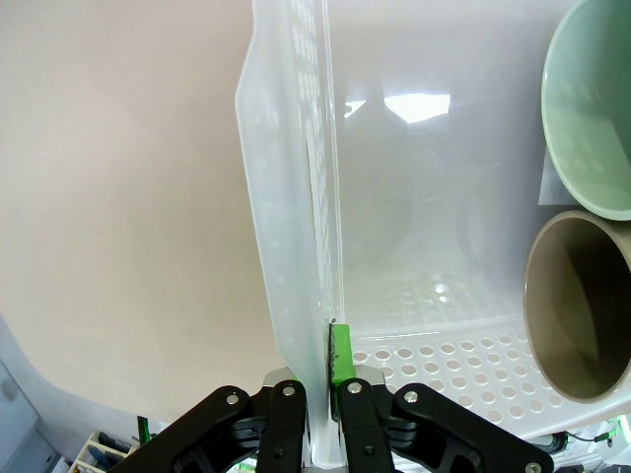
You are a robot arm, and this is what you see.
In camera coordinates, pixel (x=350, y=134) has a depth of 6.9 inches.
The vector from pixel (x=204, y=417) to pixel (x=343, y=138) has a length of 5.6 inches.
Looking through the camera, pixel (x=134, y=155) is about 7.8 inches away.
From the viewpoint of this photo, pixel (x=112, y=270) is 9.6 inches away.
The camera is separated from pixel (x=343, y=138) by 7.0 inches.
Of pixel (x=78, y=318) and pixel (x=155, y=193), the one nearer the lens is pixel (x=155, y=193).
Pixel (x=204, y=417) has a depth from the camera of 3.6 inches.
